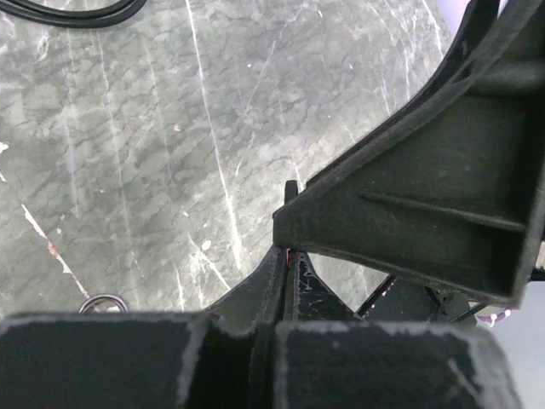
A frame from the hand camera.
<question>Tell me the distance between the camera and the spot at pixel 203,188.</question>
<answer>11.7 inches.</answer>
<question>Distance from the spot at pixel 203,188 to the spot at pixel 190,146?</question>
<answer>1.4 inches.</answer>
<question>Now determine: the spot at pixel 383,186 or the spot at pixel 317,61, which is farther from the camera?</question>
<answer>The spot at pixel 317,61.</answer>
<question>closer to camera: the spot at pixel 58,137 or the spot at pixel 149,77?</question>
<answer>The spot at pixel 58,137.</answer>
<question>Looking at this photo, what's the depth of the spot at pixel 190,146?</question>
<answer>11.8 inches.</answer>
